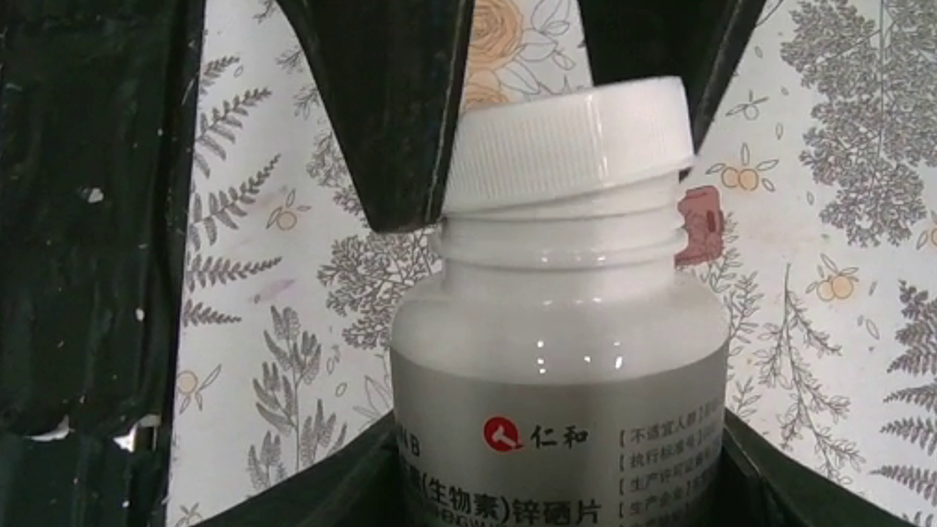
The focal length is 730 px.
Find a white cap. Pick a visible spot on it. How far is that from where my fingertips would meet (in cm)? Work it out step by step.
Where the fingertips would meet: at (563, 412), depth ≈ 14.9 cm
White cap: at (616, 134), depth ≈ 9.1 cm
Ahead = object depth - fingertip depth = 9.1 - 14.9 = -5.8 cm
Right of the fingertips ≈ 0.7 cm
Down from the fingertips ≈ -4.2 cm
Total distance = √(ahead² + right² + down²) = √((-5.8)² + 0.7² + (-4.2)²) = 7.2 cm
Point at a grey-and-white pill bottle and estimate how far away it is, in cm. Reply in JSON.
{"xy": [559, 357], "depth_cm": 9.0}
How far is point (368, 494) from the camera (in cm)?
9.7
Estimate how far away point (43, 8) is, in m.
0.297
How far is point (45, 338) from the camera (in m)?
0.276
